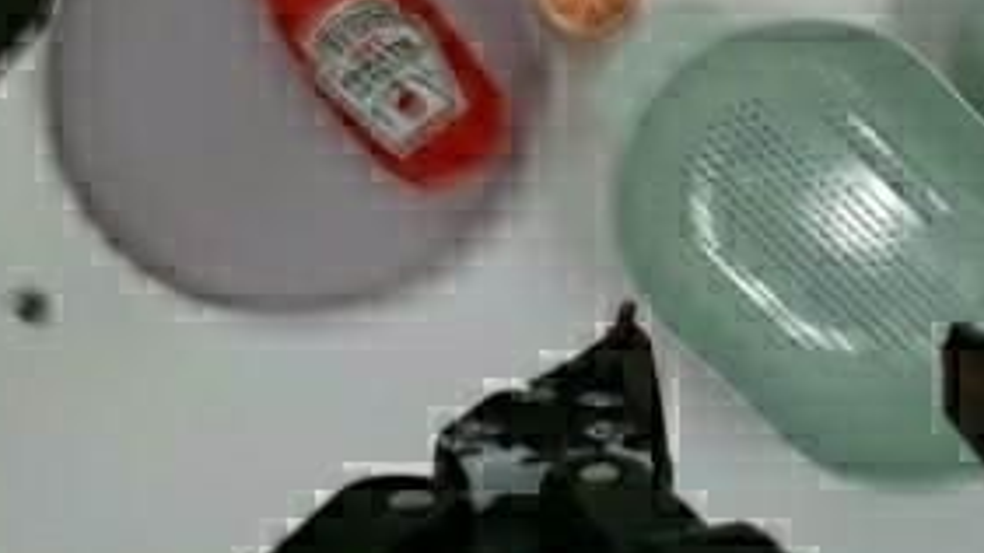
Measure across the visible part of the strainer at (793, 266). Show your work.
True size ≈ 17.9 cm
Endpoints: (700, 360), (957, 103)
Apparent size = √((957 - 700)² + (360 - 103)²) = 363 px
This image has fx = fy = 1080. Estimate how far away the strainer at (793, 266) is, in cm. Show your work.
Distance from the camera = focal length × true size / apparent size = 1080 × 17.9 / 363 = 53.3 cm
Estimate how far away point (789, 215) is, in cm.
54.6
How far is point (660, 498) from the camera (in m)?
0.106
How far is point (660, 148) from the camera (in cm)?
54.4
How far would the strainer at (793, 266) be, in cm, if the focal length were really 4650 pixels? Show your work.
Distance from the camera = focal length × true size / apparent size = 4650 × 17.9 / 363 = 229.3 cm
